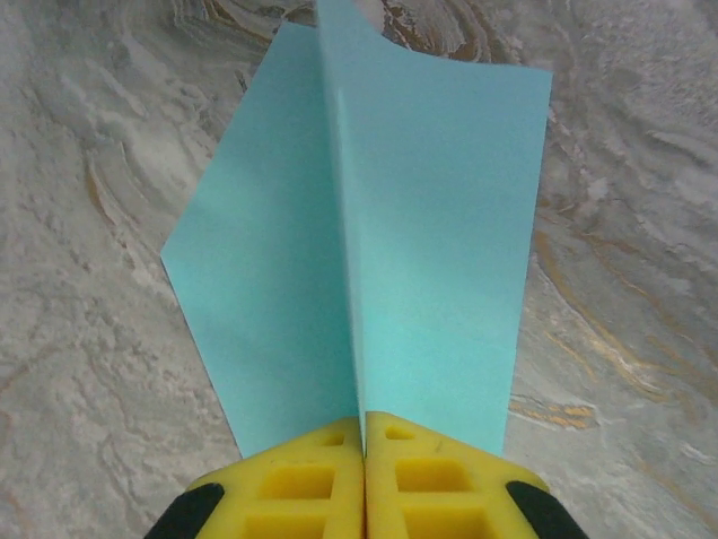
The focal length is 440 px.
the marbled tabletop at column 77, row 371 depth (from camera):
106 millimeters
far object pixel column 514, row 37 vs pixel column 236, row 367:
Pixel column 514, row 37
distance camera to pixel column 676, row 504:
101 millimeters
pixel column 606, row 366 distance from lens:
113 millimeters
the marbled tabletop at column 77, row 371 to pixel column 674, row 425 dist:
148 millimeters
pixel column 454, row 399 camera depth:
107 millimeters
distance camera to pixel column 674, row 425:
108 millimeters
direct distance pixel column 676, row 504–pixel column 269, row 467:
96 millimeters
